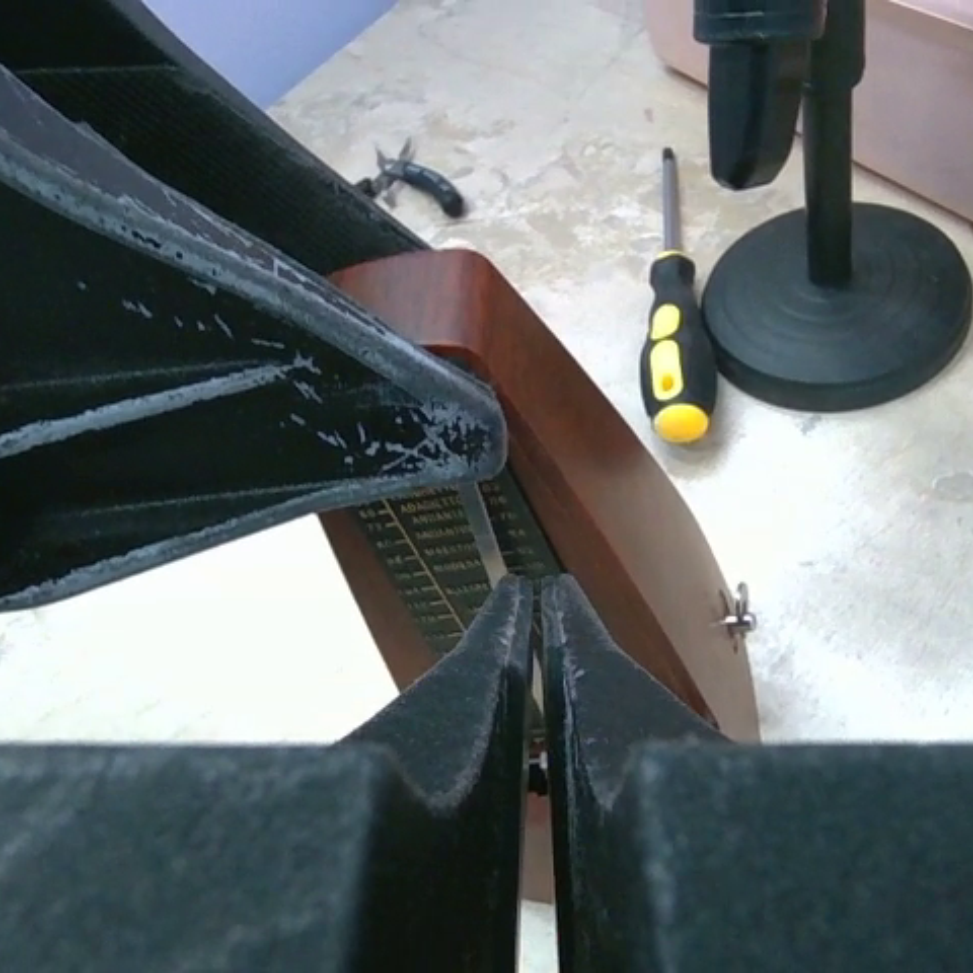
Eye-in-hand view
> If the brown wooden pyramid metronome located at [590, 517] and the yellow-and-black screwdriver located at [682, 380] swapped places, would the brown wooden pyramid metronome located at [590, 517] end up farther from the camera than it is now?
yes
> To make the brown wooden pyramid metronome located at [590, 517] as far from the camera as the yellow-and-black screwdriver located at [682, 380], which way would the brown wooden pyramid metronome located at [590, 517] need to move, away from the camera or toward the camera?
away from the camera
